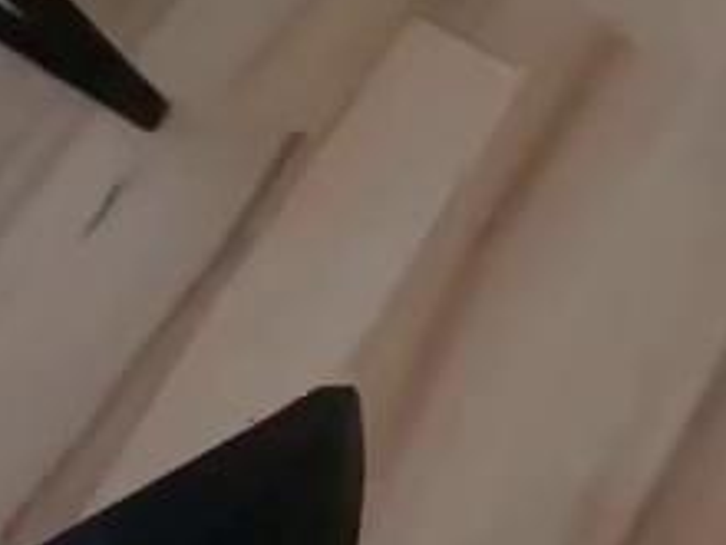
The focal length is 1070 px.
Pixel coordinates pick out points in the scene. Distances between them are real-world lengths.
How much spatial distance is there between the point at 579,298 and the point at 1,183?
0.18 meters

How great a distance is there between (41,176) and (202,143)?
5.1 cm

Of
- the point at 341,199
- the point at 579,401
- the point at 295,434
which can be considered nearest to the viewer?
the point at 295,434

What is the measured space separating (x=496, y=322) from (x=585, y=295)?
2.7 cm

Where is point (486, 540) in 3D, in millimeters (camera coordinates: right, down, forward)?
(35, 75, 301)

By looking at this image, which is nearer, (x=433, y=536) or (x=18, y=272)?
(x=433, y=536)

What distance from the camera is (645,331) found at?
304 millimetres

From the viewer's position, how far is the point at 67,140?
358 millimetres

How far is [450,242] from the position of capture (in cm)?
32.4

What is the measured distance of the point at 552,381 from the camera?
307 mm

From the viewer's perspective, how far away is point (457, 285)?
0.32 m

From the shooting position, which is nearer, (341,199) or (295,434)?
(295,434)

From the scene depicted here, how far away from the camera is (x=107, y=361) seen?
0.34m

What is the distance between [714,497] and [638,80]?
0.13 metres

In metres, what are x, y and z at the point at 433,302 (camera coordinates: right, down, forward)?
(0.022, 0.009, 0.320)

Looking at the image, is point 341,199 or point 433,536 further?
point 341,199

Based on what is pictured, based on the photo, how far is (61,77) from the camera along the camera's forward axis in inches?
14.35

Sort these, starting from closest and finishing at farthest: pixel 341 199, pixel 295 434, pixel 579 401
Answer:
pixel 295 434 < pixel 579 401 < pixel 341 199

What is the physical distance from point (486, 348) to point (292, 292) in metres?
0.06

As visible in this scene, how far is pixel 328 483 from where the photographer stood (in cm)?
9.7

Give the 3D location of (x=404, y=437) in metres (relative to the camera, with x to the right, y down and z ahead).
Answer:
(0.013, 0.047, 0.313)

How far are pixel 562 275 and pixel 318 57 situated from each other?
10.5cm

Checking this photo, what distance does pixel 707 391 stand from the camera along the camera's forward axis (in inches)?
11.68
